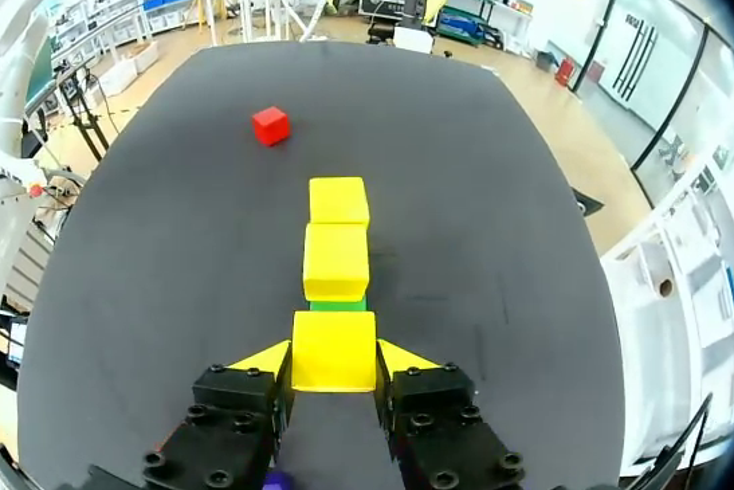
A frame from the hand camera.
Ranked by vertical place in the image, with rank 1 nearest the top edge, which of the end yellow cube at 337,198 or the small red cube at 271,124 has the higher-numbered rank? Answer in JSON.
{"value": "the end yellow cube"}
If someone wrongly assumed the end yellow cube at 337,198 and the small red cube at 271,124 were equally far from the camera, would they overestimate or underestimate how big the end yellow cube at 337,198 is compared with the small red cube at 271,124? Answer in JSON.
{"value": "overestimate"}
